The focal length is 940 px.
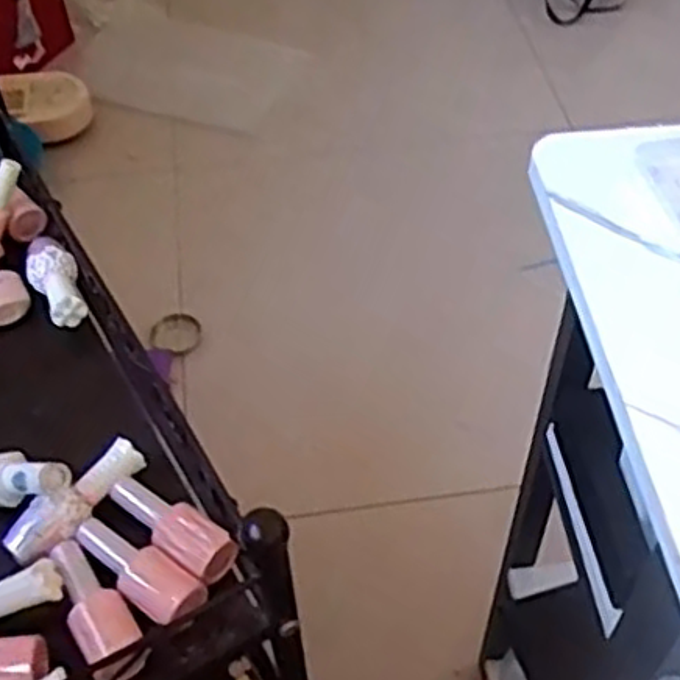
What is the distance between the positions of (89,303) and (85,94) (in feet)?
4.173

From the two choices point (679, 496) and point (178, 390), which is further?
point (178, 390)

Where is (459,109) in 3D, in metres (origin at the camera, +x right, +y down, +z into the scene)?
(0.227, -0.438, 1.779)

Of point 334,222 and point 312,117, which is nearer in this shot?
point 334,222

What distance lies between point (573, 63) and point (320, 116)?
65.9 centimetres

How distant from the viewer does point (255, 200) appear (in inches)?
65.03

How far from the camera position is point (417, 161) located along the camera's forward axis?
1.682 metres

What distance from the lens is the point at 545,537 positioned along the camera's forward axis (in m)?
0.907

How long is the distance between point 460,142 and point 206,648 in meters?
1.337

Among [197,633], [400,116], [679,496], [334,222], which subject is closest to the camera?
[679,496]

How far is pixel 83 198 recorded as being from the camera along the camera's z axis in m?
1.658

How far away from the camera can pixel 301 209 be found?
63.84 inches

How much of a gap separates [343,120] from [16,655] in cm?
138.3

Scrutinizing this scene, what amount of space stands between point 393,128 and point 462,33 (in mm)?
421

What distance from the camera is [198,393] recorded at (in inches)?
56.58

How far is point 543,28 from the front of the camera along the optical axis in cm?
205.3

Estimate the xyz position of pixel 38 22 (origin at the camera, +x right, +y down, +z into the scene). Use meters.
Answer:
(-0.597, -0.629, 1.864)

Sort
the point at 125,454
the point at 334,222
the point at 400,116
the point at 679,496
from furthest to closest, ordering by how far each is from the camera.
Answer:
the point at 400,116
the point at 334,222
the point at 125,454
the point at 679,496

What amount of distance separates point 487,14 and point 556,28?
0.506 feet

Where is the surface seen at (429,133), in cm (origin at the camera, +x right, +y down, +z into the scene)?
(16.6, -38.2, 173.0)

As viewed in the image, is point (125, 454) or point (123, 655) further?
point (125, 454)

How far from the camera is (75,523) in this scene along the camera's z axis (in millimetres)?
549

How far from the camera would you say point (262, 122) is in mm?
1768
